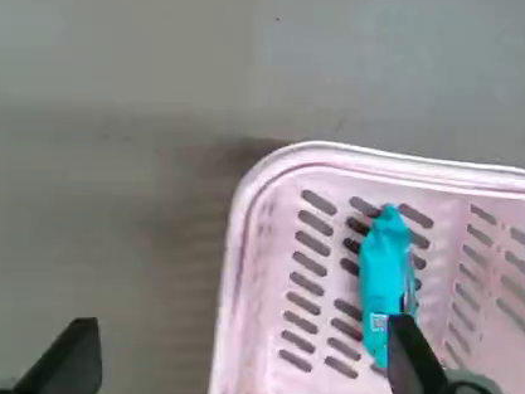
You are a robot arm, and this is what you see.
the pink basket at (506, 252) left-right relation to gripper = right
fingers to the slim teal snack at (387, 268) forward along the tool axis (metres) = 0.207
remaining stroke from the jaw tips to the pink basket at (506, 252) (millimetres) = 168
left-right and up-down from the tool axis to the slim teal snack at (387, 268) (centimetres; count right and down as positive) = (+9.2, +6.1)
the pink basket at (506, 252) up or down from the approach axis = down
